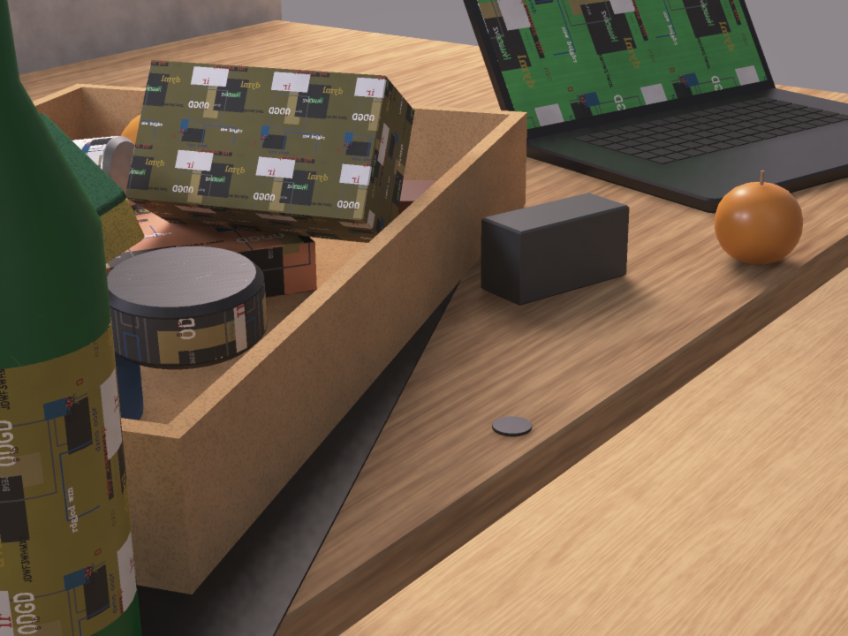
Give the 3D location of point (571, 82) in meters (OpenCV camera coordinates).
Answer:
(0.138, -0.221, 1.341)

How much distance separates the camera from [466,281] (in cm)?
98.6

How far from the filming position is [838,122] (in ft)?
4.42

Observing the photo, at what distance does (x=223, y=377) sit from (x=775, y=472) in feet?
7.19

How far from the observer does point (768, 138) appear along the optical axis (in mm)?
1292

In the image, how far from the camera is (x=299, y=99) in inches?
35.49

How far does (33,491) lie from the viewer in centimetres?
48.8

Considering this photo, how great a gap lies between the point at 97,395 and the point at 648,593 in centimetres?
191.6

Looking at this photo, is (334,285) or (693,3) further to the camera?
(693,3)

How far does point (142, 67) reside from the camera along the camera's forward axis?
1676 millimetres

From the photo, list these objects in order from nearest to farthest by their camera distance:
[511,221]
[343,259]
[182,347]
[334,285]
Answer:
[182,347] < [334,285] < [511,221] < [343,259]

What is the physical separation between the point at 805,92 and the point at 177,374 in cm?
92.6

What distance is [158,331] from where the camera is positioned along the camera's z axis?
27.84 inches

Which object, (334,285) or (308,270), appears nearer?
(334,285)

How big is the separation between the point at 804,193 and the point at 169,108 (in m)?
0.54

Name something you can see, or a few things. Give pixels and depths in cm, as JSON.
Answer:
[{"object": "box", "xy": [271, 149], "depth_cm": 90.0}, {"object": "coin", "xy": [511, 426], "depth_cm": 76.8}]

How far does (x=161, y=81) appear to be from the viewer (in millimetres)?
930

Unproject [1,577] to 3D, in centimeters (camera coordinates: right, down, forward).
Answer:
(-14.7, 9.0, 49.7)
